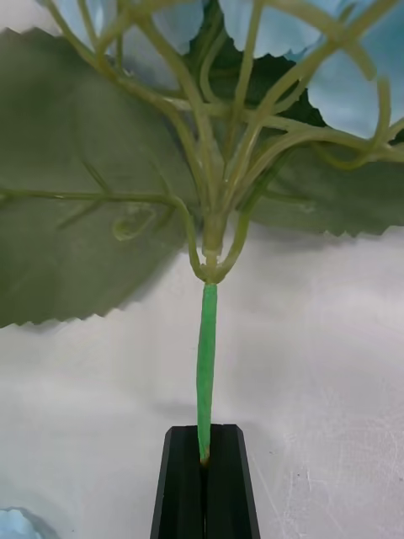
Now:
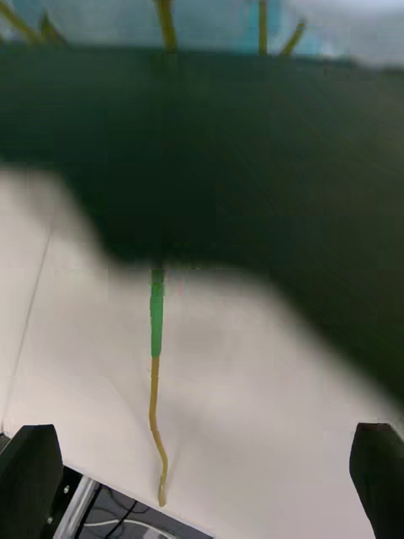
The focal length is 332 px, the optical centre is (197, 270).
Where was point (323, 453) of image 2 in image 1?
out of view
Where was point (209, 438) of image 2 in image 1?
out of view
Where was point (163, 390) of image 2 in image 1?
out of view
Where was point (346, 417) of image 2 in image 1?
out of view
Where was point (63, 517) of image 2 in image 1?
out of view
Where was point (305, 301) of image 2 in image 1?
out of view
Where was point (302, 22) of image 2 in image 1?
out of view
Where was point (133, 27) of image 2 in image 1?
out of view
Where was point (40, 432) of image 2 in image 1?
on the gripper
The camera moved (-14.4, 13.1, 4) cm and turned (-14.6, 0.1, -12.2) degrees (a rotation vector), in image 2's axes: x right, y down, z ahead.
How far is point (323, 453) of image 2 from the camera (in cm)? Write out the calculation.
Match in image 1: out of view, so can't triangulate
Depth ≈ 18.2 cm
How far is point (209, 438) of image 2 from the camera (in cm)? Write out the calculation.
Match in image 1: out of view, so can't triangulate
Depth ≈ 19.3 cm
